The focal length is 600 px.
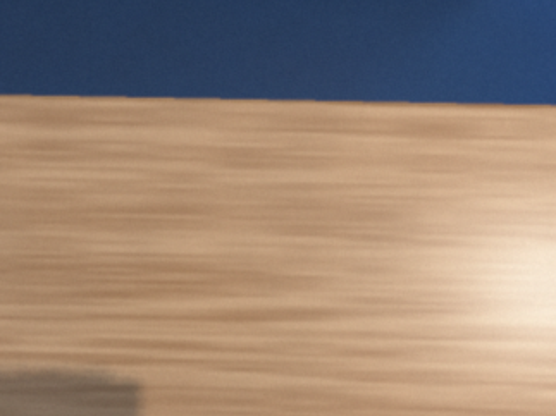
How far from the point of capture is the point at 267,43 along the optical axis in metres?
0.91

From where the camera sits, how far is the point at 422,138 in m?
0.29

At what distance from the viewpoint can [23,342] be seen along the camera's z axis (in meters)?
0.26

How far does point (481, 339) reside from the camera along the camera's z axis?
0.28 m

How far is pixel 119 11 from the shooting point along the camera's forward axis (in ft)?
2.90

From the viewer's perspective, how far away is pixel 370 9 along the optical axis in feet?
3.06
